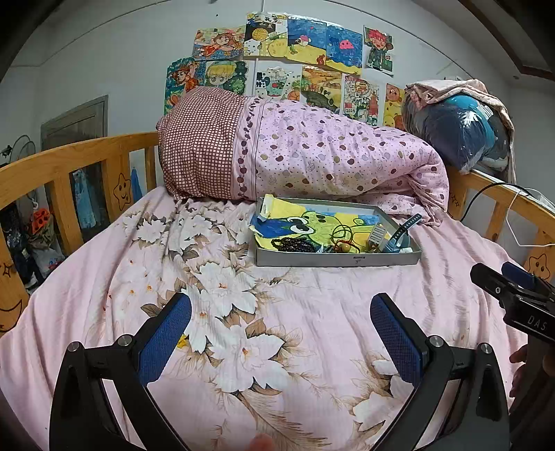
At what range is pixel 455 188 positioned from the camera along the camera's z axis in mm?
568

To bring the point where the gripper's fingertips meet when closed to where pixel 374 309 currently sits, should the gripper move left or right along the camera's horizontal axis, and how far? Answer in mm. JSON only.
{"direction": "right", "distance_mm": 51}

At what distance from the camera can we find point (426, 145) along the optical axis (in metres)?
0.489

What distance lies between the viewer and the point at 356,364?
196 millimetres

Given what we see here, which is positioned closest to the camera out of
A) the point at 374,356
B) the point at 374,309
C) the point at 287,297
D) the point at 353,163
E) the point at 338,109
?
the point at 374,309

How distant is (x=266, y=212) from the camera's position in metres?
0.524

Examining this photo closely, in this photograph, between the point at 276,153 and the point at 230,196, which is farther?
the point at 230,196

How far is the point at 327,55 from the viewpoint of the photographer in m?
0.933

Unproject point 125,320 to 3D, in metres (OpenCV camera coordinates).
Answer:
(-0.196, 0.111, 0.204)

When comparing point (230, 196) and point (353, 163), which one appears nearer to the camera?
point (353, 163)

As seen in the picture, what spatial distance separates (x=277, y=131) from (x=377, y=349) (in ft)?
1.853

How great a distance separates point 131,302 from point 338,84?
1.410 m

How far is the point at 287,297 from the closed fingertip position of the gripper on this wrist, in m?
0.170

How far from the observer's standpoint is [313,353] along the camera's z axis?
0.687 feet

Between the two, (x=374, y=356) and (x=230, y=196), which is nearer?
(x=374, y=356)

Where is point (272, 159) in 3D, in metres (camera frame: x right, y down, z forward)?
(-0.015, -0.189, 0.518)

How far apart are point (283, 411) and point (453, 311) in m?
0.309

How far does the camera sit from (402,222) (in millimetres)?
569

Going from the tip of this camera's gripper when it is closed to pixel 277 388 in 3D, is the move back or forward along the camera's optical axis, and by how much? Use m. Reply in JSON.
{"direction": "forward", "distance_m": 0.036}

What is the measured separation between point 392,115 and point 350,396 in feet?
5.146

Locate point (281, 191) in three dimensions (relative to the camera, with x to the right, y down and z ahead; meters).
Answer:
(0.008, -0.113, 0.565)

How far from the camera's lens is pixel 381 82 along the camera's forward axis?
103.3 centimetres

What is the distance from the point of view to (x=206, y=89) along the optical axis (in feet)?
2.023

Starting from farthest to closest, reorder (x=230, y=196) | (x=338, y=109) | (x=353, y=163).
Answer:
(x=338, y=109) → (x=230, y=196) → (x=353, y=163)

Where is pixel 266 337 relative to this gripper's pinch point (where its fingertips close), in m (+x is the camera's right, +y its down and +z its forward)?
(-0.014, 0.086, 0.098)

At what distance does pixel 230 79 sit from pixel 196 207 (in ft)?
2.971

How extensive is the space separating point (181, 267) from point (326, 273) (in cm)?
23.5
